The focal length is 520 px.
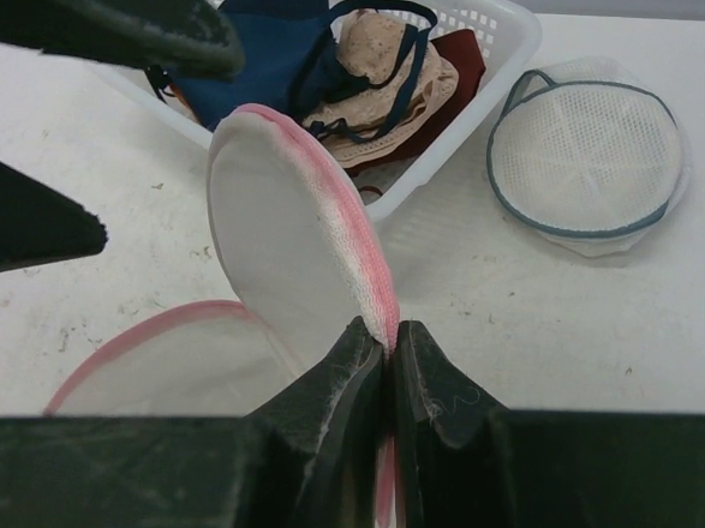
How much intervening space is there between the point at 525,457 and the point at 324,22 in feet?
1.573

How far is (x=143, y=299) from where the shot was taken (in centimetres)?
46.1

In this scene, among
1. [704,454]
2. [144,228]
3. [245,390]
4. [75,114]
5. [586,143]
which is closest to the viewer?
[704,454]

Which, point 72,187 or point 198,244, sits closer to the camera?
point 198,244

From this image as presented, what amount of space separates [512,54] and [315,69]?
16.7 cm

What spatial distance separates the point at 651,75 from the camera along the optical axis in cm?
51.9

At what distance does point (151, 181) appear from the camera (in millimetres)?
523

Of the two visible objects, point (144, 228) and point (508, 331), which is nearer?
point (508, 331)

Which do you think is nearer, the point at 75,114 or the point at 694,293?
the point at 694,293

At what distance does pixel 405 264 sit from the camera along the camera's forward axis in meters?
0.448

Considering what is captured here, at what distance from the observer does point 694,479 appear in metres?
0.030

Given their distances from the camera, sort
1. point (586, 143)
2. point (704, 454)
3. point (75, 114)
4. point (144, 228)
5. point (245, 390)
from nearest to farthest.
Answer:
point (704, 454) < point (245, 390) < point (586, 143) < point (144, 228) < point (75, 114)

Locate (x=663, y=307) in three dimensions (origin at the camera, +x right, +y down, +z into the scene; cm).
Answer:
(25.2, 3.6, 40.1)

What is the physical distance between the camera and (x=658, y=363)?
381 millimetres

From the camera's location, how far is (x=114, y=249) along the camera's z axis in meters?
0.489

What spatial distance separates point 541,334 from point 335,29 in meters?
0.326

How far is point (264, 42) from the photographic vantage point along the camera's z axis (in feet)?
1.531

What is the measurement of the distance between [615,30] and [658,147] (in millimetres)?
220

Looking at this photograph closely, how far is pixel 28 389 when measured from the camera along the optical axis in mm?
434

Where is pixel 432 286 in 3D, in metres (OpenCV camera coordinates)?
(0.068, 0.019, 0.435)

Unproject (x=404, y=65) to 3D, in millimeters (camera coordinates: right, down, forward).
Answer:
(45, -171, 446)

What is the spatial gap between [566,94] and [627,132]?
65mm

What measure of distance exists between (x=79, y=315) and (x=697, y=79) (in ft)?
2.089
